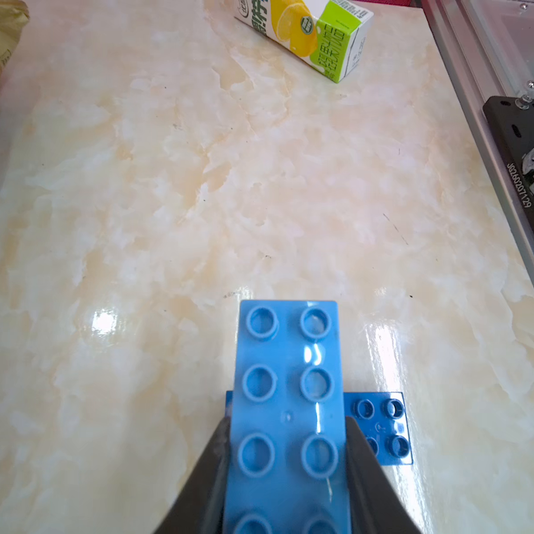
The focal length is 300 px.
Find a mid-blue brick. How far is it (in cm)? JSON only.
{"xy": [288, 494], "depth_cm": 7.4}
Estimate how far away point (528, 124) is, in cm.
28.3
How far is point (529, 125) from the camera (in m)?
0.28
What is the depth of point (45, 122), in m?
0.23
